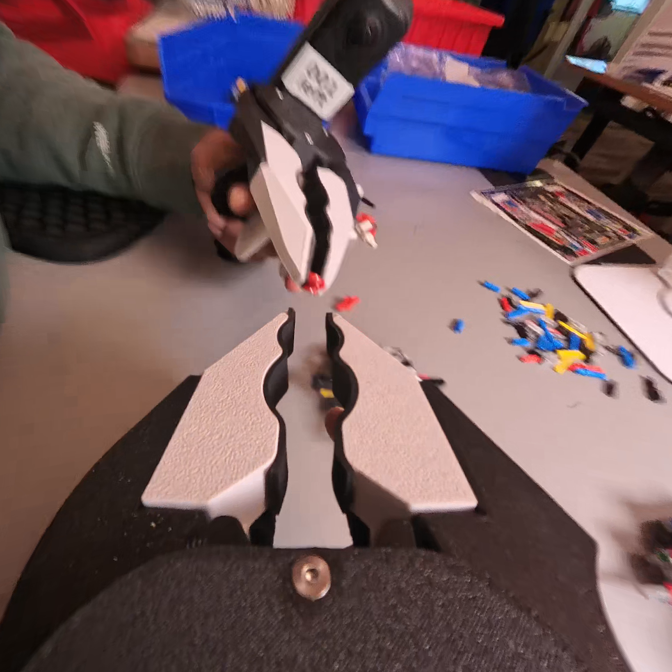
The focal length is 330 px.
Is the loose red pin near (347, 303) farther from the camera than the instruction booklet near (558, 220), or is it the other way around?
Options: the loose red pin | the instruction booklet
the instruction booklet
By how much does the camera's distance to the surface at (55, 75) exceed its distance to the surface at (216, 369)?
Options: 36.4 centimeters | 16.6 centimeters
16.6 centimeters
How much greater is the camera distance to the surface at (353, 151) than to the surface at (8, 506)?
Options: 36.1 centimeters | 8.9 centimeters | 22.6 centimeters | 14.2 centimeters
36.1 centimeters
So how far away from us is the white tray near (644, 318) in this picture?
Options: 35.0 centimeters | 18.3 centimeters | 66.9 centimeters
35.0 centimeters
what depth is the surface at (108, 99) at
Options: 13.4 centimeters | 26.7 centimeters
26.7 centimeters
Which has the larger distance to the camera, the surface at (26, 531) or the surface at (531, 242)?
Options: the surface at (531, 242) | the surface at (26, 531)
the surface at (531, 242)
